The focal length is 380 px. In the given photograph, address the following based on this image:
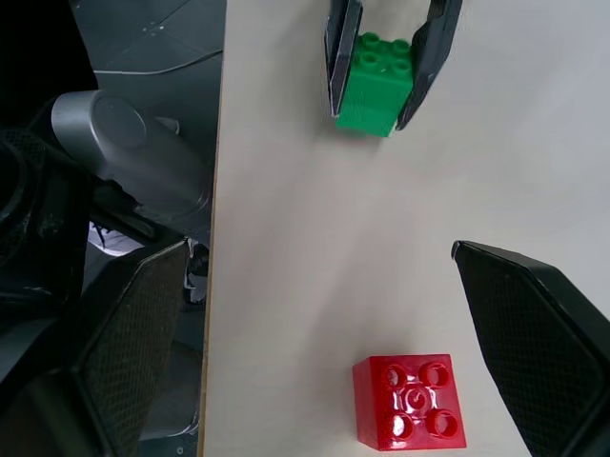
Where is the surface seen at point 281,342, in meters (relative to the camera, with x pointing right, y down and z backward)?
(-0.008, 0.051, -0.167)

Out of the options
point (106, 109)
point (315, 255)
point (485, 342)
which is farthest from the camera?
point (106, 109)

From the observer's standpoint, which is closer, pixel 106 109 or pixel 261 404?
pixel 261 404

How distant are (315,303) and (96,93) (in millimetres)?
313

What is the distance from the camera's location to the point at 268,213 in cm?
19.6

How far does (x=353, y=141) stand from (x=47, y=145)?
0.805 feet

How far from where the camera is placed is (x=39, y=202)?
0.273 m

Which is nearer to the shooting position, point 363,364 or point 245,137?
point 363,364

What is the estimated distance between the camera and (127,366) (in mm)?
62

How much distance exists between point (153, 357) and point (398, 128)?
159 mm

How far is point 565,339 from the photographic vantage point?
6.1cm

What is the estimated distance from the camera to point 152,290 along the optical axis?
0.075 m

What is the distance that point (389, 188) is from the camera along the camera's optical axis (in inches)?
8.00

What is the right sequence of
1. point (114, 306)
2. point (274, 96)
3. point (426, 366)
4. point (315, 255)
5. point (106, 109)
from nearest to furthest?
1. point (114, 306)
2. point (426, 366)
3. point (315, 255)
4. point (274, 96)
5. point (106, 109)

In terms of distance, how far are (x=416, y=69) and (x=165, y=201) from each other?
1.087ft

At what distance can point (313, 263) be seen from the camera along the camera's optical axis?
0.184m

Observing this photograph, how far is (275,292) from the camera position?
0.177 meters

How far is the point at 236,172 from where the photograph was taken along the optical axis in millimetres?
206

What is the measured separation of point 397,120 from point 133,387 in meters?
0.166

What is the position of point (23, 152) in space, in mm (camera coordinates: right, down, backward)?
(-209, -56, -281)

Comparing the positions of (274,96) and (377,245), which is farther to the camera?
(274,96)

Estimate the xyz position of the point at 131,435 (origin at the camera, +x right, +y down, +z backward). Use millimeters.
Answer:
(-29, 36, -64)
